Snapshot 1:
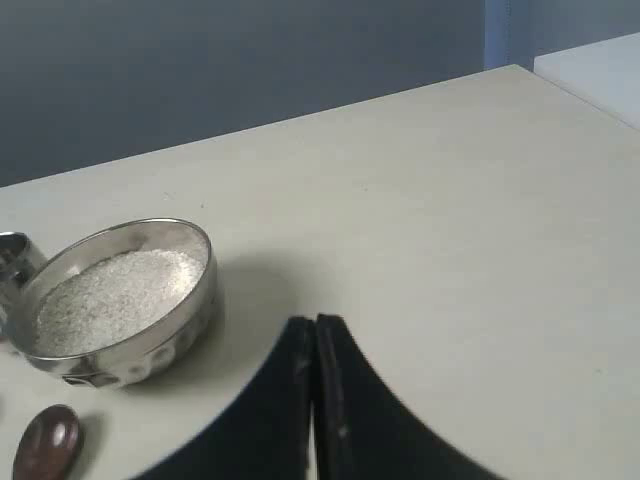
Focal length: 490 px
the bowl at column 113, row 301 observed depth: 37.0 cm
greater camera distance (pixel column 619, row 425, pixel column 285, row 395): pixel column 619, row 425
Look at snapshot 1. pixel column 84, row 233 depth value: 54.2 cm
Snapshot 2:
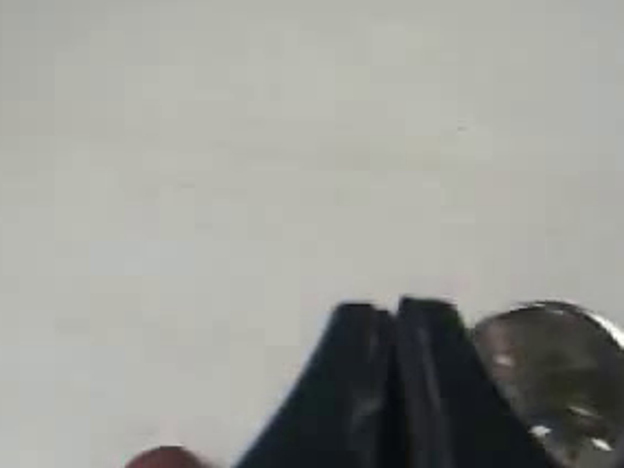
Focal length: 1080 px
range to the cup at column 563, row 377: 37.8 cm
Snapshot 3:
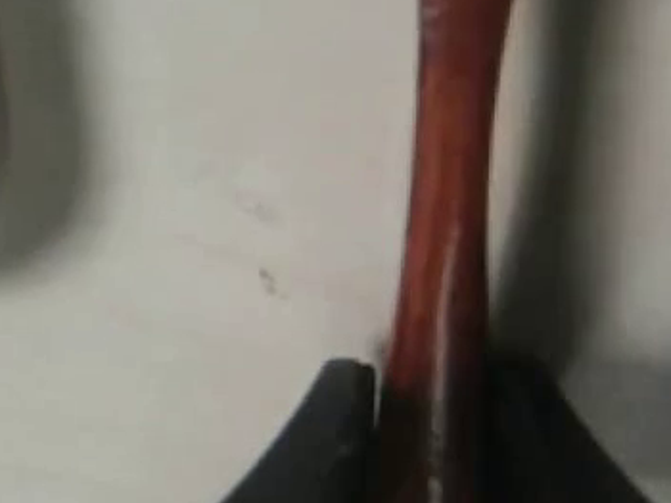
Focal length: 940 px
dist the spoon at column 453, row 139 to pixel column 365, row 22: 1.5 cm
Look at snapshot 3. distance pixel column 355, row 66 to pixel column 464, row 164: 1.6 cm
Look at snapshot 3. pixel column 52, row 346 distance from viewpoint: 13.7 cm
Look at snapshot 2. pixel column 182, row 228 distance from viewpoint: 56.6 cm
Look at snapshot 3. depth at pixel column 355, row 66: 9.5 cm
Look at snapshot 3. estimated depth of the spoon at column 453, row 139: 8.8 cm
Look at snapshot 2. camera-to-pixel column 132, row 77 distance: 67.0 cm
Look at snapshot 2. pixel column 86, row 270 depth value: 56.5 cm
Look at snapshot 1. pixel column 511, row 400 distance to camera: 28.8 cm
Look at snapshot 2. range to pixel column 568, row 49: 58.0 cm
